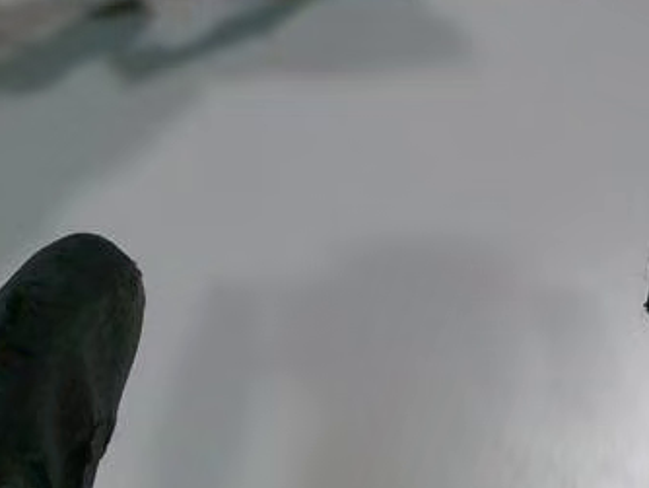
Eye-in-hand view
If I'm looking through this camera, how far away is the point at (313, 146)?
26 centimeters
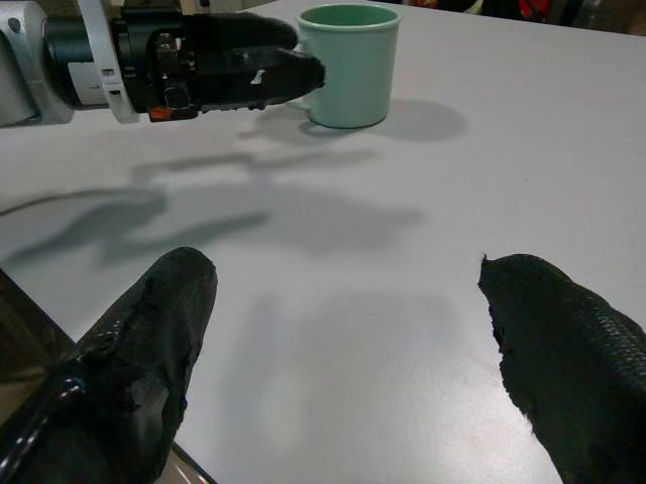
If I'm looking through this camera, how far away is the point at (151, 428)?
7 centimeters
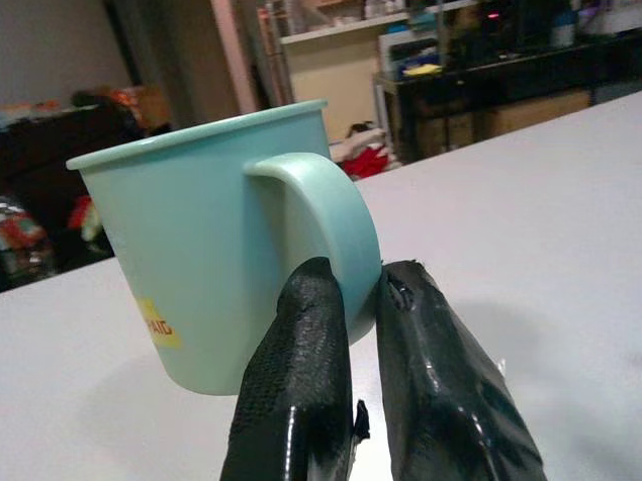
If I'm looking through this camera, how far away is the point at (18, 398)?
32 centimeters
